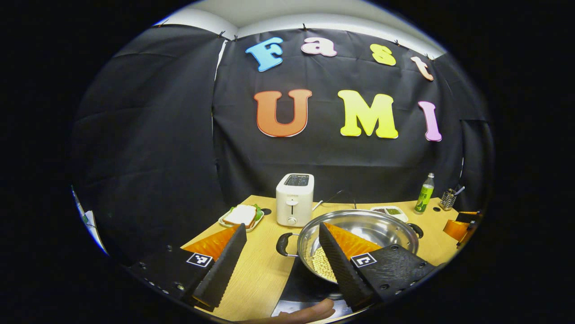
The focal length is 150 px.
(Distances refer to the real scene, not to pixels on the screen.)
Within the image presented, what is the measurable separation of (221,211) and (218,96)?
79.1cm

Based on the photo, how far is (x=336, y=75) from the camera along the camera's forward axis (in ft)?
2.068

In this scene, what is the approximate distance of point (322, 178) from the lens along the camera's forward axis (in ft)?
2.363

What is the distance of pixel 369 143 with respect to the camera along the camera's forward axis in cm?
66.0

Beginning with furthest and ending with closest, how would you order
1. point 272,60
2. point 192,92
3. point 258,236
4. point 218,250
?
point 272,60 > point 192,92 > point 258,236 > point 218,250

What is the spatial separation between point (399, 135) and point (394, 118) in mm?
113

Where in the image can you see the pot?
(386, 224)

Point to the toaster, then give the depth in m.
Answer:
(294, 199), 0.408 m

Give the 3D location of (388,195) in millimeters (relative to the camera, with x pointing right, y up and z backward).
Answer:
(579, -203, -656)

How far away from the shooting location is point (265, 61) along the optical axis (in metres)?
0.661

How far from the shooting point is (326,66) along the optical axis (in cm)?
62.5

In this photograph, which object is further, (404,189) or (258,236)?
(404,189)

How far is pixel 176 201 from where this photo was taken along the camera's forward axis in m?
0.529

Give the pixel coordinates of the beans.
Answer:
(321, 266)

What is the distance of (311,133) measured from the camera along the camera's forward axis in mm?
699

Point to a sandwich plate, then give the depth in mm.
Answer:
(241,216), 418 mm

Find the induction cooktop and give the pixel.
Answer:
(305, 283)

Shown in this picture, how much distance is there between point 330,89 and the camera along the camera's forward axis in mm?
651

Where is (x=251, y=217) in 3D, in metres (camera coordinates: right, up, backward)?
(-0.114, -0.193, -0.420)

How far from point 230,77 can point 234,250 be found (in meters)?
0.969

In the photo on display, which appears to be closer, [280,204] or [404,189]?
[280,204]

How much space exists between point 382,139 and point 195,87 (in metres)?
1.077
